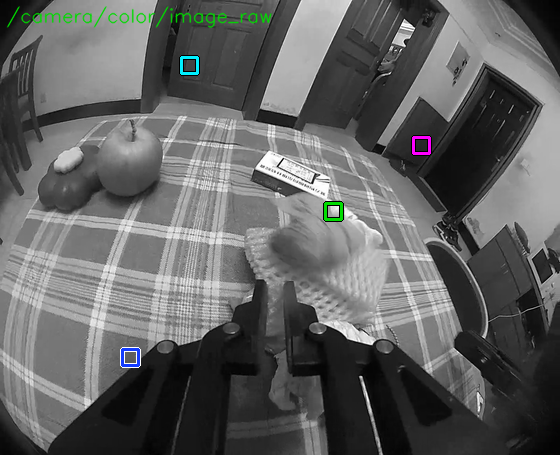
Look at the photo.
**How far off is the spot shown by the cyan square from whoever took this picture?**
~54.2 inches

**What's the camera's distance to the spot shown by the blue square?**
~3.8 inches

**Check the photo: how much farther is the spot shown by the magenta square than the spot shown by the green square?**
~77.3 inches

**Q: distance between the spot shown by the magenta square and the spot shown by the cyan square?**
~107.8 inches

